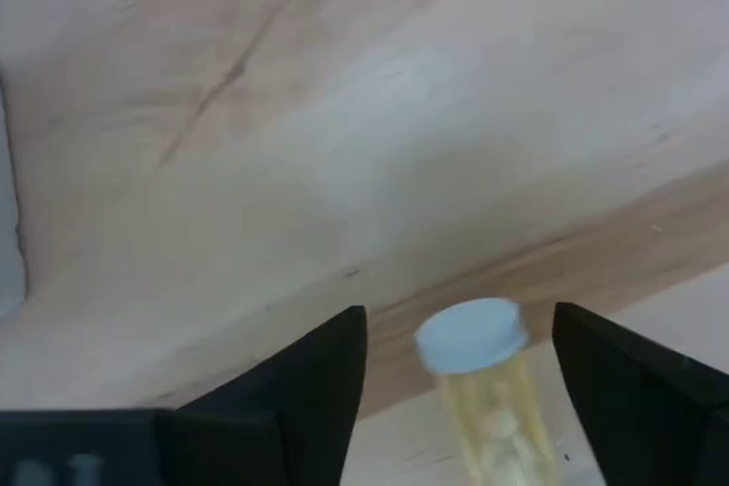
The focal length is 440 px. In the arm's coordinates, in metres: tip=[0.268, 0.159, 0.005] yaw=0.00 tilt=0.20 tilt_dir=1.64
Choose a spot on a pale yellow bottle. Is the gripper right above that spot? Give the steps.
Pale yellow bottle: at (471, 338)
Where the gripper would land: (455, 311)
Gap right in the image: about 0.004 m
Gap up in the image: about -0.005 m
Image right, in the arm's axes = (cos(yaw), sin(yaw)) = (cos(0.00), sin(0.00)) = (1.000, 0.000)
Image up, in the arm's axes = (-sin(yaw), cos(yaw)) = (0.000, 1.000)
Move = gap right * image right + gap up * image up = 0.004 * (1.000, 0.000) + (-0.005) * (0.000, 1.000) = (0.004, -0.005) m
Goal = tip + move = (0.268, 0.159) + (0.004, -0.005) = (0.272, 0.154) m
Length of the move = sqrt(0.004^2 + (-0.005)^2) = 0.006 m
Lined up (within 0.02 m)? 0.006 < 0.02, so yes
